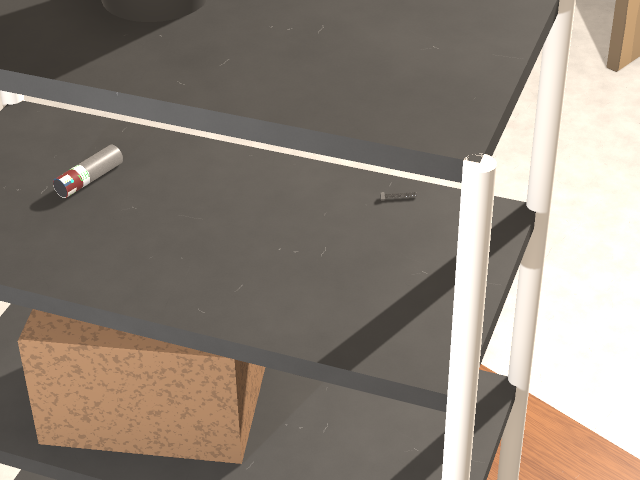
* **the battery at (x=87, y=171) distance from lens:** 877 mm
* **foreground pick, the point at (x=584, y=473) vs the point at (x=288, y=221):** The point at (x=288, y=221)
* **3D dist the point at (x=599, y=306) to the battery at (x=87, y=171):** 2133 mm
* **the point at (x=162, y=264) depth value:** 820 mm
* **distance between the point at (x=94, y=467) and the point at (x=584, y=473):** 590 mm
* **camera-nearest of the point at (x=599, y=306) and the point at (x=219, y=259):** The point at (x=219, y=259)
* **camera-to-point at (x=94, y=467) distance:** 899 mm
